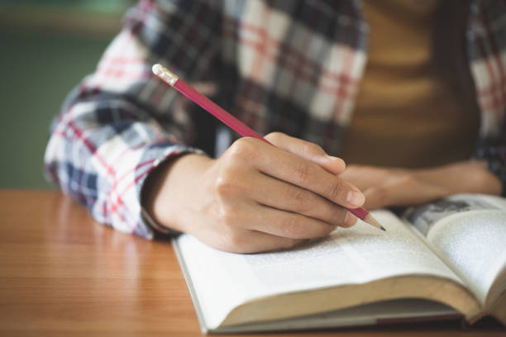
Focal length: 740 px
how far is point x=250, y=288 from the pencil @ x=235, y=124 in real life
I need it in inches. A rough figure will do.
4

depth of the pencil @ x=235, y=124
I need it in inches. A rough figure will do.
18

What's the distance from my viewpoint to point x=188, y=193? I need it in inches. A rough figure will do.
19

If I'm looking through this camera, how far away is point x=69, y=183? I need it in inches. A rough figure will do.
24

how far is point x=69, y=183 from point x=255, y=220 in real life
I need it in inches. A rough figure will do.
9

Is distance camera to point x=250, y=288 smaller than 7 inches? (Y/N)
N

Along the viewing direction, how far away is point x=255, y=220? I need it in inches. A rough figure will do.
17

